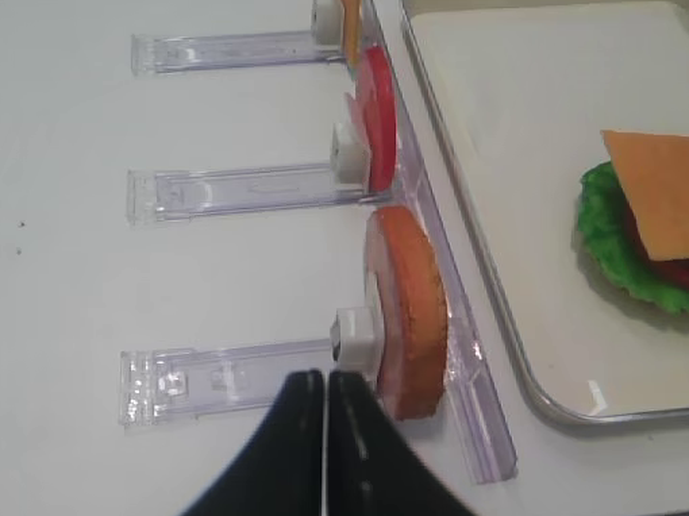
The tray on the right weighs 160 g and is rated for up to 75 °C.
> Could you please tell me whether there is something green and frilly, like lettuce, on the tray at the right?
Yes, there is.
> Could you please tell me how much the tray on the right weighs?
160 g
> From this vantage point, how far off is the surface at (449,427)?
13.2 inches
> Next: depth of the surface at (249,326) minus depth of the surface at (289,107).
-4.2 inches
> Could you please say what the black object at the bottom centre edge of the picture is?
The gripper's fingers
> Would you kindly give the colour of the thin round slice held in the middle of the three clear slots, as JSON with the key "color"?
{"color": "red"}
